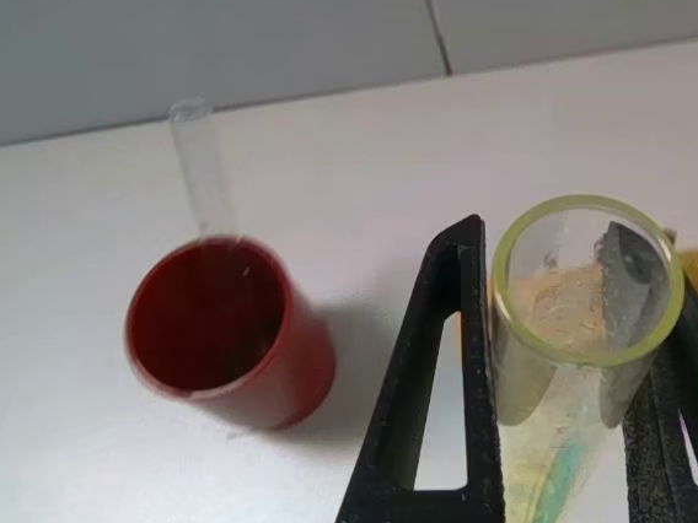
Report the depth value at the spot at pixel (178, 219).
0.53 metres
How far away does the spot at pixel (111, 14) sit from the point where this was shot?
0.48 metres
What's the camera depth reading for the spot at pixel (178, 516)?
0.44 metres
